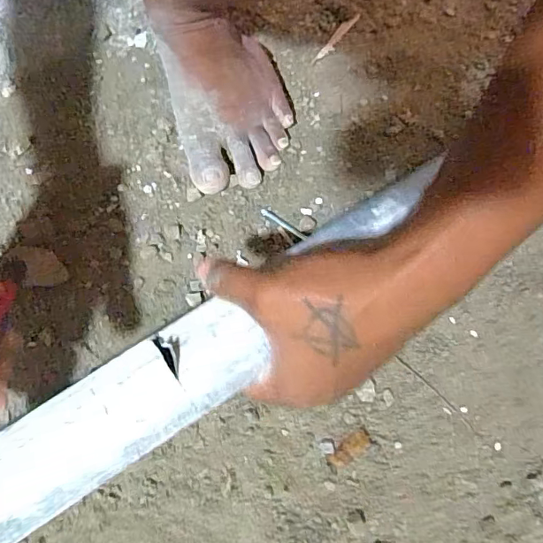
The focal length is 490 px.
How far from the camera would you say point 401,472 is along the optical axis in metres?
0.307

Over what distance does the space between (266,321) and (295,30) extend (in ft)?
1.181

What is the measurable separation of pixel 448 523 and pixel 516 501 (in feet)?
0.140

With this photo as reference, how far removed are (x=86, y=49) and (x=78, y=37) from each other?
0.020 meters

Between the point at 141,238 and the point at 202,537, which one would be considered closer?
the point at 202,537

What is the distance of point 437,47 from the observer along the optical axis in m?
0.479

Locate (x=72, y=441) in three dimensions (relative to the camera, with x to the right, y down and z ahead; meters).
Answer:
(-0.094, 0.080, 0.235)

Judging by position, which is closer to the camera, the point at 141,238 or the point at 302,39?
the point at 141,238

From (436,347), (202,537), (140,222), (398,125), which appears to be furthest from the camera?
(398,125)

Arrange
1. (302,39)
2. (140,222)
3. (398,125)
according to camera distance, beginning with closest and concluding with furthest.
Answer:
(140,222)
(398,125)
(302,39)

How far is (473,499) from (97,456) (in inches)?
8.40

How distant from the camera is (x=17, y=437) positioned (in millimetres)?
239

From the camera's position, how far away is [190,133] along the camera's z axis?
38.3cm

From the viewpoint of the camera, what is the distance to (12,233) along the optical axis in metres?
0.364

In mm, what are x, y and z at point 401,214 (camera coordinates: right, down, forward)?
(73, -33, 279)

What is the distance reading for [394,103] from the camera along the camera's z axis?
438 millimetres

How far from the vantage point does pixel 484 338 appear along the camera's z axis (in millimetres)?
345

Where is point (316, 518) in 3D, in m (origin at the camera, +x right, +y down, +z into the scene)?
(0.025, 0.140, 0.296)

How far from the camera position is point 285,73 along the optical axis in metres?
0.446

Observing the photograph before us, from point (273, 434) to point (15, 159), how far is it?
0.300 meters

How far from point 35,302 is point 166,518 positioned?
0.543 ft

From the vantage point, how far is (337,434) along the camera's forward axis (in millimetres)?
315

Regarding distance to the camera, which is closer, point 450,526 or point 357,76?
point 450,526
